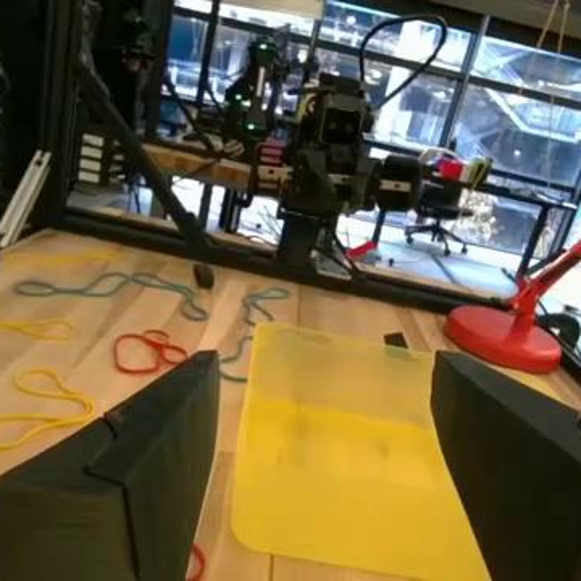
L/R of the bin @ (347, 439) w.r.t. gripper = Right.
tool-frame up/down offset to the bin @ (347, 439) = Down 206 mm.
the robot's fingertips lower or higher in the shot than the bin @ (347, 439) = Higher.
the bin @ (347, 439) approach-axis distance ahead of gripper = 259 mm.
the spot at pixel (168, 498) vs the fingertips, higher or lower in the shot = Lower.
